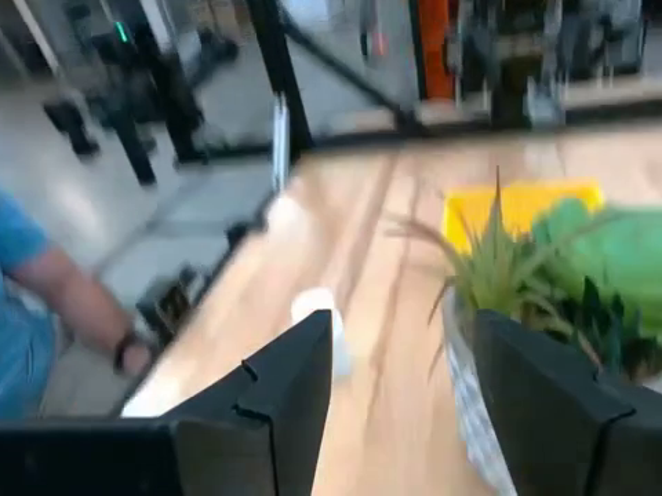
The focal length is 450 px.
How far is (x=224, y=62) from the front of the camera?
36.86 inches

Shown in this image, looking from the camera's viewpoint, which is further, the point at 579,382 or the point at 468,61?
the point at 468,61

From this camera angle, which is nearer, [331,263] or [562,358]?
[562,358]

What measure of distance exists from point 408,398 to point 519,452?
28.5 cm

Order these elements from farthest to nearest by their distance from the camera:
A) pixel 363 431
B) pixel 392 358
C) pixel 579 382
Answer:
pixel 392 358 → pixel 363 431 → pixel 579 382

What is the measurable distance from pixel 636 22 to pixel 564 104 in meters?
1.667

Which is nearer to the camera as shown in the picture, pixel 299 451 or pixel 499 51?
pixel 299 451

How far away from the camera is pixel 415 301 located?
437 mm

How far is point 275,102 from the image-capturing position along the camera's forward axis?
778mm

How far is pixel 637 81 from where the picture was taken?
0.698m

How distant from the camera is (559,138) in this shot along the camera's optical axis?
0.641 m

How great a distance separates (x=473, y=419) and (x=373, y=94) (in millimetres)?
584

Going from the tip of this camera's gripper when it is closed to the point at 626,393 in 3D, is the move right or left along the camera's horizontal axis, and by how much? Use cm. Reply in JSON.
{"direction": "right", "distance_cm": 2.5}

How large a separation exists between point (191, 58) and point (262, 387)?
912mm

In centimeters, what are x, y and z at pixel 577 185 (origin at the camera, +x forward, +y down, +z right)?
(44.4, -6.4, 25.3)

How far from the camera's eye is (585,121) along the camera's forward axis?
65.1 centimetres

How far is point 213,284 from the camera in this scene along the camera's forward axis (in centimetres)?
55.3

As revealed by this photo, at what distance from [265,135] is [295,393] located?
850mm

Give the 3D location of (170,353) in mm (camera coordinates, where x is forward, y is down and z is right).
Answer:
(468, 109, -164)

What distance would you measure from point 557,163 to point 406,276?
291 mm

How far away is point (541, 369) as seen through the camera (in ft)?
0.232

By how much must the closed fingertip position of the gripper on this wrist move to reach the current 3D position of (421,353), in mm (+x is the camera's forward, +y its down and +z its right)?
(275, 72, 61)

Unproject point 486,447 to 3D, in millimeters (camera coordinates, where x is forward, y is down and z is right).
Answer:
(255, 117, 91)

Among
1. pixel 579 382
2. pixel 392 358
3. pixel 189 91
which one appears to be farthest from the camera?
pixel 189 91

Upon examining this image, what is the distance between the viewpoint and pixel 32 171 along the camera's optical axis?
11.068 ft

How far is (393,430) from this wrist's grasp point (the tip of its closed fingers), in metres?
0.255

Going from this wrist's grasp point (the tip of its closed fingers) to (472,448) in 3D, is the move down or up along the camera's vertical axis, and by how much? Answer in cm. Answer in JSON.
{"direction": "down", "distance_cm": 10.9}
